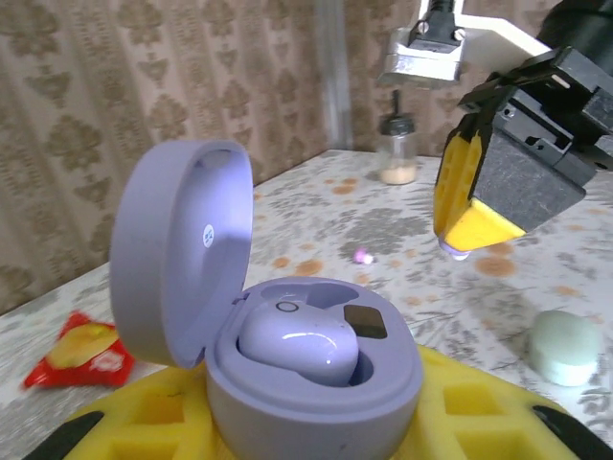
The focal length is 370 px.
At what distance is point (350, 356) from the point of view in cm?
6.2

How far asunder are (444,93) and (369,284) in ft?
1.68

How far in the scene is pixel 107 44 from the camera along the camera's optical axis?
48.2 cm

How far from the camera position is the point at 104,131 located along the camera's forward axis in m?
0.50

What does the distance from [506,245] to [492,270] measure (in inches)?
2.32

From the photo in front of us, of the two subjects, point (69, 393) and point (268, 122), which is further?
point (268, 122)

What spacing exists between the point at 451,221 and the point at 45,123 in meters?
0.48

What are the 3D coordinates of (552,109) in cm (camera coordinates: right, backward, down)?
(11.7, -17.9, -5.8)

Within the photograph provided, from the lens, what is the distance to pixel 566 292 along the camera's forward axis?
34.6 centimetres

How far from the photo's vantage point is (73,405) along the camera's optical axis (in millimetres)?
299

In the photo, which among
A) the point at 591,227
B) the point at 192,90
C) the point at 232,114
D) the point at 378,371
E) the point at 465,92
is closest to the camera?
the point at 378,371

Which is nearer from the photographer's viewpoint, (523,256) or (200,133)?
(523,256)

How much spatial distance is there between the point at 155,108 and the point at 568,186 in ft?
1.76

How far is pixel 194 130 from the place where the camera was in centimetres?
60.9

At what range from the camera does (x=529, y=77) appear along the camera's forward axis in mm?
180

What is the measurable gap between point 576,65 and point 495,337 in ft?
0.74

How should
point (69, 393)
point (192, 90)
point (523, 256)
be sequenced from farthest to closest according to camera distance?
point (192, 90)
point (523, 256)
point (69, 393)

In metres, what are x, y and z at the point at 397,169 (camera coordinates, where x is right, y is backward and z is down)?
(0.148, -0.627, -0.103)

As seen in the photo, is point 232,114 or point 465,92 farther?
point 465,92

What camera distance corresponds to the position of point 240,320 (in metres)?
0.07

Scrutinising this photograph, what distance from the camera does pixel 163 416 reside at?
67 mm

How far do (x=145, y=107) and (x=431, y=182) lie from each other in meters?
0.46

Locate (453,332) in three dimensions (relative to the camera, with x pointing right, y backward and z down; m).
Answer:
(0.124, -0.320, 0.087)
